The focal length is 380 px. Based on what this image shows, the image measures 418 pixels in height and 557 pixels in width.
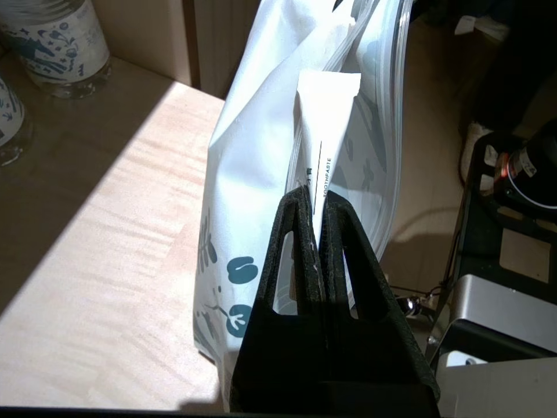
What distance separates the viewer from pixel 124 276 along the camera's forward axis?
0.272 metres

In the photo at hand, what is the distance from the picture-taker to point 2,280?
0.261 metres

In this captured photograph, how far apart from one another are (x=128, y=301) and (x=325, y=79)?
0.217m

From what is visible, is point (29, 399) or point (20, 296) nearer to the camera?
point (29, 399)

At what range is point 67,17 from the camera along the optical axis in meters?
0.272

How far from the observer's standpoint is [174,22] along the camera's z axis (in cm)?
29.9

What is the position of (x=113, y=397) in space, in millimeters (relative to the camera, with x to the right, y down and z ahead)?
(-105, 120, 237)

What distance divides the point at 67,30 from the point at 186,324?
0.755 ft

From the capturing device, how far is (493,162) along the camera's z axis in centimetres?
47.9

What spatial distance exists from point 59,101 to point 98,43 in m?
0.065

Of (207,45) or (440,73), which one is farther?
(440,73)

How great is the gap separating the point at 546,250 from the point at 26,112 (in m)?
0.546

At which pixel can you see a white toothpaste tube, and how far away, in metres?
(328, 127), 0.115 metres

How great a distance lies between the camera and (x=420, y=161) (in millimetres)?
1296

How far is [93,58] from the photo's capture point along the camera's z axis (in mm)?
309

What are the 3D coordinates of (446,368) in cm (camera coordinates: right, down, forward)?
(16.4, 15.7, 36.3)

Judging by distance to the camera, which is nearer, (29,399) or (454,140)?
(29,399)

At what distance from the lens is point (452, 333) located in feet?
1.265
